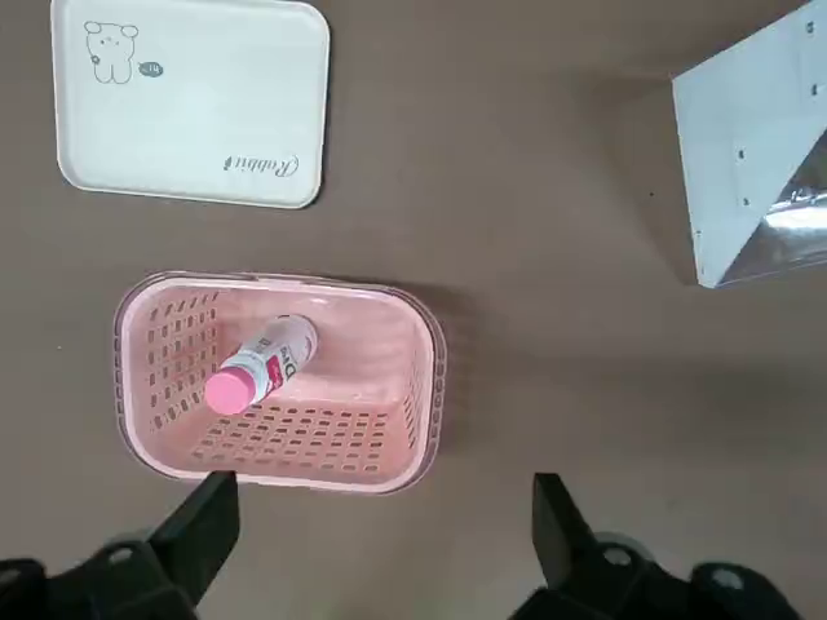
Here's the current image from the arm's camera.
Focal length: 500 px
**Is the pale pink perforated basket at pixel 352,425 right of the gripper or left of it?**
Left.

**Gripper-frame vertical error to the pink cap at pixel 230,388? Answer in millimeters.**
42 mm down.

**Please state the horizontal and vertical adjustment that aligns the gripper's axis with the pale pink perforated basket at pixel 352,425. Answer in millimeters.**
73 mm left, 130 mm down.

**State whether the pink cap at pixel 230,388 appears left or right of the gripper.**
Left.

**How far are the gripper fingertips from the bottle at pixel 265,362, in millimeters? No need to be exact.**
About 329 mm.

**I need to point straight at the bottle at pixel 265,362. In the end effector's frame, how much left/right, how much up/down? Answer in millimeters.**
134 mm left, 29 mm down.

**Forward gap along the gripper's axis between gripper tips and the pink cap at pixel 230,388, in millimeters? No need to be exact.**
About 257 mm.

